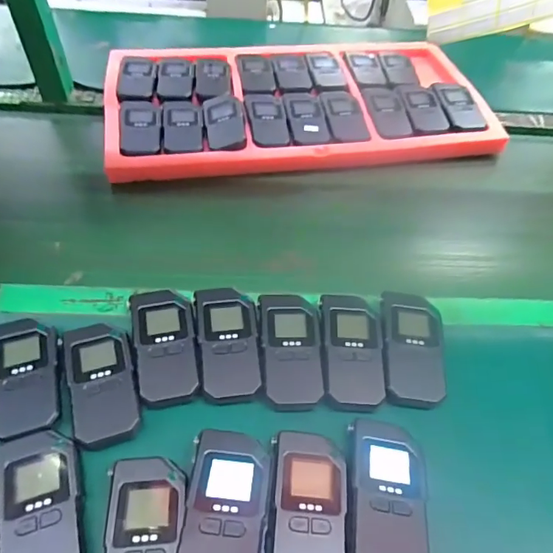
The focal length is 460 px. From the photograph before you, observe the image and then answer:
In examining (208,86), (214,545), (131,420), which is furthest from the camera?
(208,86)

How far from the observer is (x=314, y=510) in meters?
0.345

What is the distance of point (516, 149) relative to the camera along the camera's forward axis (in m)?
0.694

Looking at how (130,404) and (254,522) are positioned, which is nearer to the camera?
(254,522)

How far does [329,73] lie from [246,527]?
671 millimetres

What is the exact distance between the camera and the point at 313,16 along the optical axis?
0.977 m

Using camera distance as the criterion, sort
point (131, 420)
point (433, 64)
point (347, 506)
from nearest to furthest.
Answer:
point (347, 506), point (131, 420), point (433, 64)

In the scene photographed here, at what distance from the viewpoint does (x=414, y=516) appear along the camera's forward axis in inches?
13.46

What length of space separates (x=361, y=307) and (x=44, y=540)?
328 millimetres

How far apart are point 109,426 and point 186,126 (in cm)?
43.1

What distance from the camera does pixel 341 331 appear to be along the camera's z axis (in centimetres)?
44.9

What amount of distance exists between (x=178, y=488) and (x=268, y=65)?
647 mm

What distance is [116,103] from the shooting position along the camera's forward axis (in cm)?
67.3

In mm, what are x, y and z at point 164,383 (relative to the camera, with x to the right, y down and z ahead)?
(-99, 95, 408)

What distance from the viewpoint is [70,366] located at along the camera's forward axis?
412 mm

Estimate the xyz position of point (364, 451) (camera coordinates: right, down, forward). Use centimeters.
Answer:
(7.2, 14.2, 37.4)

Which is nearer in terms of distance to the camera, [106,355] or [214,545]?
[214,545]

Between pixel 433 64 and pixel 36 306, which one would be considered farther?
pixel 433 64

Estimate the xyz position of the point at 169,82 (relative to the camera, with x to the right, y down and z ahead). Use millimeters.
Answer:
(-165, -299, 711)

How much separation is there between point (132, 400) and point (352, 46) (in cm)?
72.9

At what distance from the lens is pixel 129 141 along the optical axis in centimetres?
62.3

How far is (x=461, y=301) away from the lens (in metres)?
0.505

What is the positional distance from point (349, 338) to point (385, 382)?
53 millimetres
